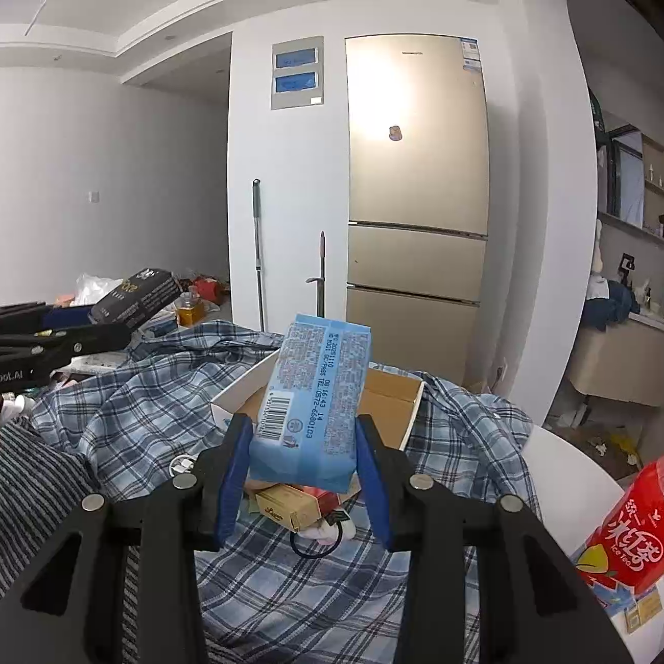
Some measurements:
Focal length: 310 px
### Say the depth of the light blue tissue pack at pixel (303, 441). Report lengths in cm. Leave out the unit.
11.6

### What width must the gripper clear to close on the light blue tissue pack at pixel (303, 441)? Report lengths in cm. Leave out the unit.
3.8

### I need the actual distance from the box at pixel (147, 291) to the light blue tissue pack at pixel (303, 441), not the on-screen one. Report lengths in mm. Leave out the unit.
153

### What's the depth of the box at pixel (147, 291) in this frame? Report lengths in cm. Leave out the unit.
19.9

